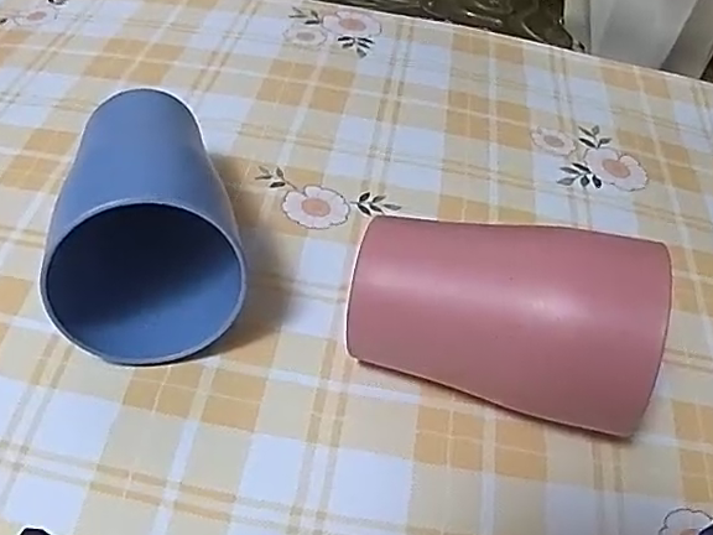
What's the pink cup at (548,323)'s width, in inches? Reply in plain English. The real-world width of the pink cup at (548,323) is close to 2.4in.
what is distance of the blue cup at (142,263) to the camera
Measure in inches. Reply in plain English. The depth of the blue cup at (142,263) is 11.5in.
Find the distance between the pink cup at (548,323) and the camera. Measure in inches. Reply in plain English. The pink cup at (548,323) sits 9.4in from the camera.
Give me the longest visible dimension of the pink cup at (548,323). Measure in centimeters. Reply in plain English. The object referred to as the pink cup at (548,323) is roughly 10.4cm long.
